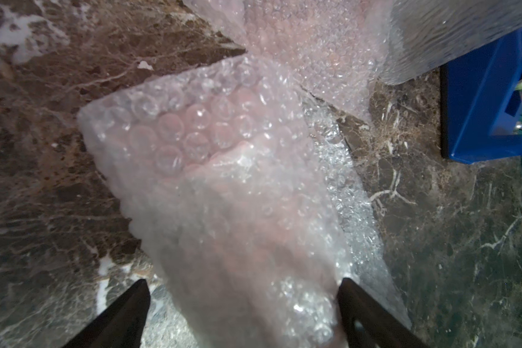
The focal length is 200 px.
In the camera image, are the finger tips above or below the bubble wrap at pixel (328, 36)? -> below
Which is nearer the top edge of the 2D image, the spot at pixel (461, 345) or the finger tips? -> the finger tips
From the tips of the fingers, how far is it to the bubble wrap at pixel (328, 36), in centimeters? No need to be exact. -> 22 cm
